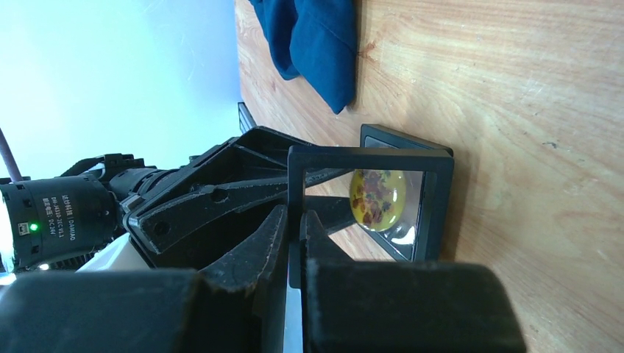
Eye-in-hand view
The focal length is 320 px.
Seen from the camera, the surface at column 483, row 115 lies at a depth of 12 cm.
The distance from the surface at column 483, row 115 to the surface at column 506, row 233 is 5 cm.
Of the surface at column 541, row 281 and the surface at column 468, row 119, nearest the camera position is the surface at column 541, row 281.
The camera sees the surface at column 506, row 233 at a depth of 12 cm.
Measured from the camera, the surface at column 326, row 214 is 19 cm away.
Looking through the camera, the surface at column 52, row 166 is about 75 cm away.
